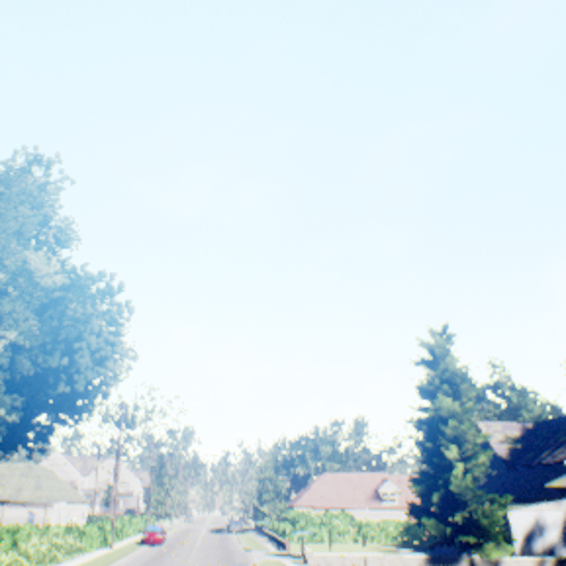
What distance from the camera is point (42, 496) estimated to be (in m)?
75.3

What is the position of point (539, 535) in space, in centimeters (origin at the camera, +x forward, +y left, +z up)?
(4954, -1776, -1742)

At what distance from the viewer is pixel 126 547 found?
55503 mm

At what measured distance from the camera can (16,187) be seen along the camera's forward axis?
108 feet

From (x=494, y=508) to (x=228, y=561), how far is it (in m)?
18.4

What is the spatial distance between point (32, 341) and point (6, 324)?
147 cm

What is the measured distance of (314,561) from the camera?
43981 millimetres

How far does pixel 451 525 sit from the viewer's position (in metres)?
46.7

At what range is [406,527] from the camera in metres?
74.5

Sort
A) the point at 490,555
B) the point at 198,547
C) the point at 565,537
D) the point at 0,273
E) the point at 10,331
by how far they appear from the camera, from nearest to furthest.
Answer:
the point at 0,273 < the point at 10,331 < the point at 490,555 < the point at 565,537 < the point at 198,547

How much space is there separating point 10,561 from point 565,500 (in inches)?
1518

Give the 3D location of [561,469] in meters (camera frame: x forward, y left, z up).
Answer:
(52.24, -20.57, -13.55)

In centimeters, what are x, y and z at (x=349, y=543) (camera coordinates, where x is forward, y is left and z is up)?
(7217, -645, -2705)

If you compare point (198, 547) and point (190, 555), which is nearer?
point (190, 555)

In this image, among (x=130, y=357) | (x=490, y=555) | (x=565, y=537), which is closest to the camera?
(x=130, y=357)

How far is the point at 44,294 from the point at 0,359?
4.96 metres

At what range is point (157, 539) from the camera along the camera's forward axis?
60.7 metres

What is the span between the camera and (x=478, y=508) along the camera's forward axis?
4633 centimetres

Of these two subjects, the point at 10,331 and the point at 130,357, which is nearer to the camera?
the point at 10,331

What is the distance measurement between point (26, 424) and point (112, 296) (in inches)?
382

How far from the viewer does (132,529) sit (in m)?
72.7

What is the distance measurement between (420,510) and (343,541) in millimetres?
28723

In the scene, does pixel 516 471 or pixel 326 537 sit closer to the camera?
pixel 516 471
